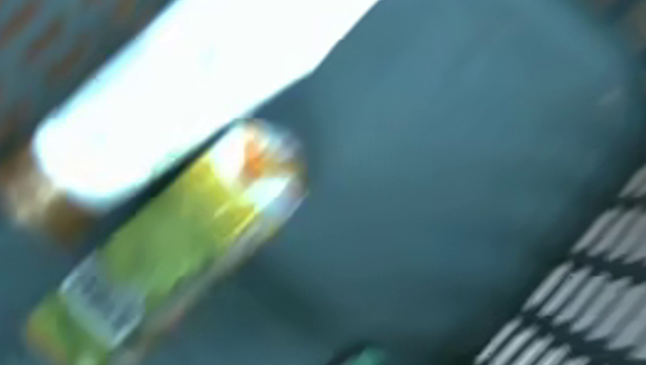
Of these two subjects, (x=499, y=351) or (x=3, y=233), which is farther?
(x=3, y=233)

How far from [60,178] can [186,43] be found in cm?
8.4

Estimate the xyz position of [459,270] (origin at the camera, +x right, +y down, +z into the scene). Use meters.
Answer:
(0.070, 0.045, 0.403)

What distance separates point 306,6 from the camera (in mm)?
390

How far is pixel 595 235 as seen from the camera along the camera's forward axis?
0.372 meters

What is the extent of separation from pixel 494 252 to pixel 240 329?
134 mm

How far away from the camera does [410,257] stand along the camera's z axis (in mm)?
406

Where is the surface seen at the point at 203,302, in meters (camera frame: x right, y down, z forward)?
(-0.059, 0.060, 0.411)

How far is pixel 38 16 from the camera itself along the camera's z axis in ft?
1.104

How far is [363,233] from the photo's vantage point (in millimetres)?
410

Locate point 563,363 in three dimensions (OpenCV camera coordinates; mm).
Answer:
(91, 68, 292)

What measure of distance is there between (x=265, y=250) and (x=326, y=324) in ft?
0.160

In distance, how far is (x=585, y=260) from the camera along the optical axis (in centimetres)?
35.9

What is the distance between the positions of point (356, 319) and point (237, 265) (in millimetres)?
66

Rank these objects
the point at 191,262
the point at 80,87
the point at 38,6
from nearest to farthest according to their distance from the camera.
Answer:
the point at 38,6 < the point at 191,262 < the point at 80,87

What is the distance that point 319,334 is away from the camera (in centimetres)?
40.6

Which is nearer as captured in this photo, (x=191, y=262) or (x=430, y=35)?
(x=191, y=262)

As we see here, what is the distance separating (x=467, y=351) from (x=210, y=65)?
18.6 cm

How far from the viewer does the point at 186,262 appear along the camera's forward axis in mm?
356

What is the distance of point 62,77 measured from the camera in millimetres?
382

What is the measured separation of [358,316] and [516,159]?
0.115 metres

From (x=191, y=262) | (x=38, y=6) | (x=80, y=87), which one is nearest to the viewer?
(x=38, y=6)

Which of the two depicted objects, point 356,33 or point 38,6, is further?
point 356,33
